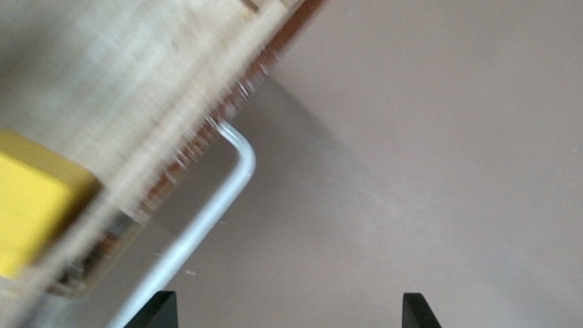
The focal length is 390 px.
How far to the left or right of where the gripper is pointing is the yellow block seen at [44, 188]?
My estimate is 10.9 centimeters to the left.

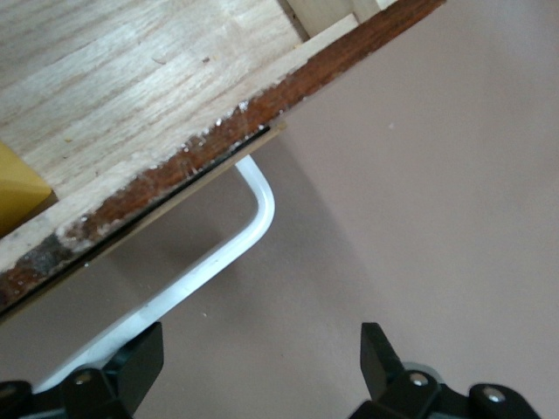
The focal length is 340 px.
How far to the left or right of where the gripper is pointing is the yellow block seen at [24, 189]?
My estimate is 8.6 centimeters to the left.

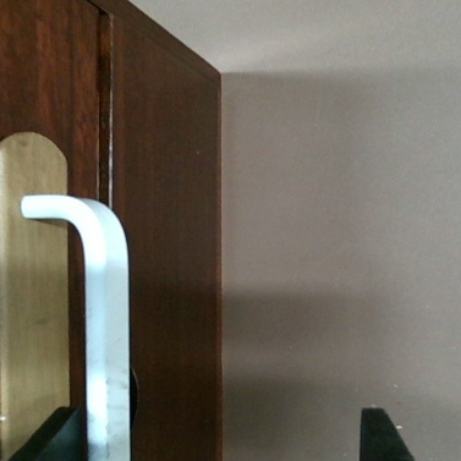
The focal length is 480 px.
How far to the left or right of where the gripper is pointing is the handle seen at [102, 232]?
My estimate is 3.3 centimeters to the left.

